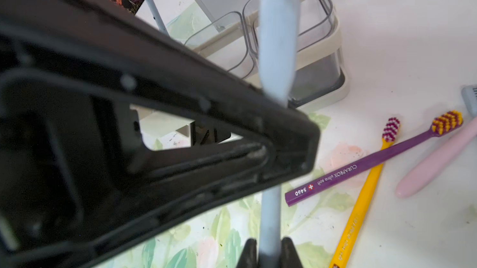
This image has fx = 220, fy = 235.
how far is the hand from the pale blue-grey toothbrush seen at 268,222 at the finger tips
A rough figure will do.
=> Looks like 2 cm.
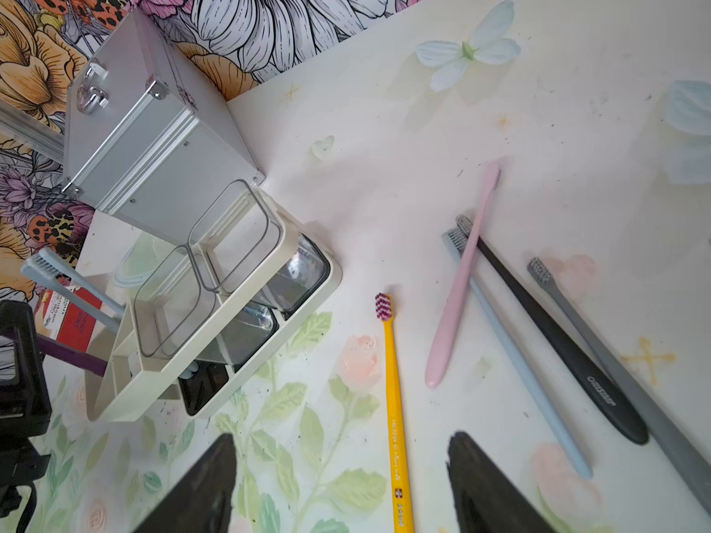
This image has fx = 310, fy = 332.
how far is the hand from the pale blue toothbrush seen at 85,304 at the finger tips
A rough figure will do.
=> Looks like 29 cm.
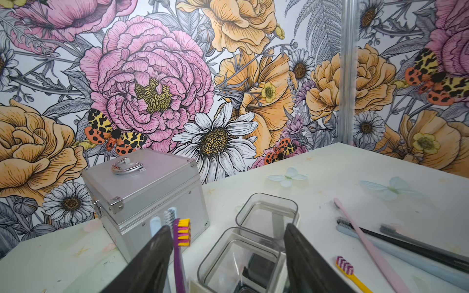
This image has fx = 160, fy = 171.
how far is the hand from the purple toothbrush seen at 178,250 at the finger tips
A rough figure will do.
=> Looks like 8 cm.
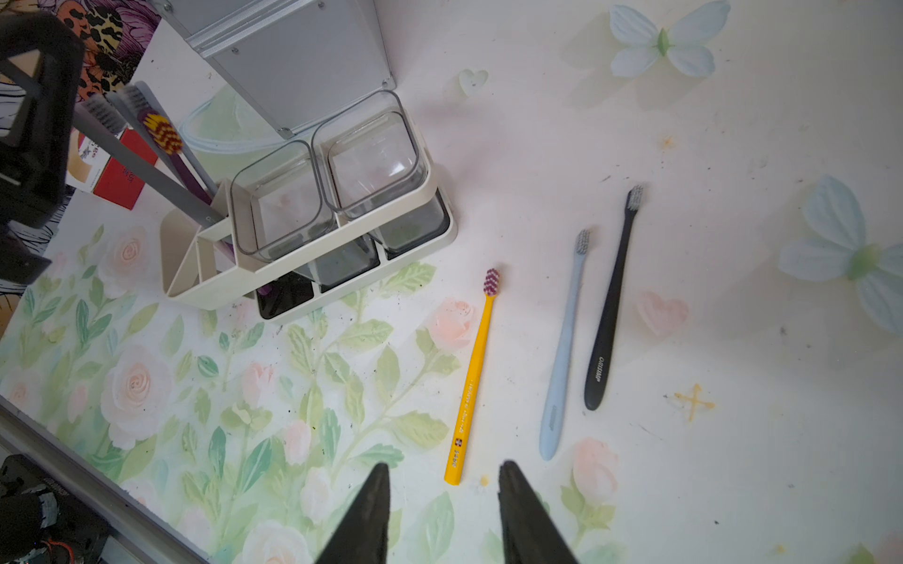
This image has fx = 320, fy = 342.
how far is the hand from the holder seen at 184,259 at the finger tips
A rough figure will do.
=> Looks like 27 cm.
